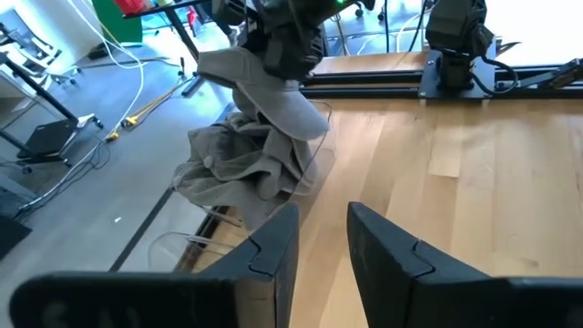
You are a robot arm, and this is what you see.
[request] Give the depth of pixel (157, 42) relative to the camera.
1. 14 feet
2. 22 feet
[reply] 1
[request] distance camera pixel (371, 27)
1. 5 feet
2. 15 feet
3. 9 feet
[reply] 3
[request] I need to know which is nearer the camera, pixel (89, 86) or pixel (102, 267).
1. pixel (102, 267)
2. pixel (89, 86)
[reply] 1
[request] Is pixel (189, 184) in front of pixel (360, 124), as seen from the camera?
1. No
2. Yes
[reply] 2
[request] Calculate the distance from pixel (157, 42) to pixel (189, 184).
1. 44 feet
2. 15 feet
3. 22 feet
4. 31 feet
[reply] 2
